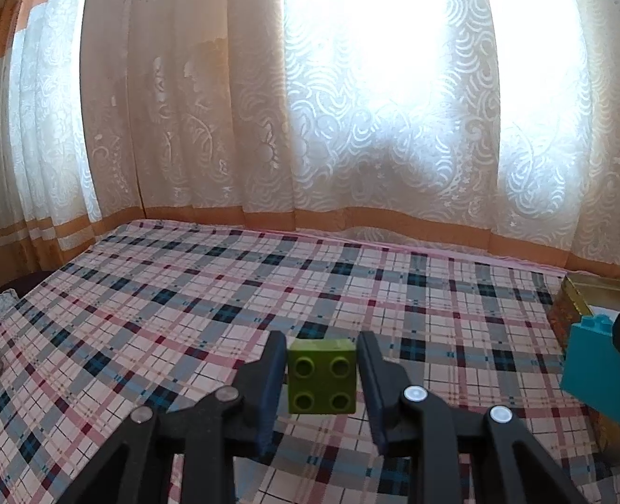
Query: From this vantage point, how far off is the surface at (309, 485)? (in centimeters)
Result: 12
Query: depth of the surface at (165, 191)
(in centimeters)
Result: 45
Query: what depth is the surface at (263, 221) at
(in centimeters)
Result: 43
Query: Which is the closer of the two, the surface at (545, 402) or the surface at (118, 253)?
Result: surface at (545, 402)
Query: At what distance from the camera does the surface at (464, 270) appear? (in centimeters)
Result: 31
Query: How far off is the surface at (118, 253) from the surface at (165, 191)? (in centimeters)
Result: 14
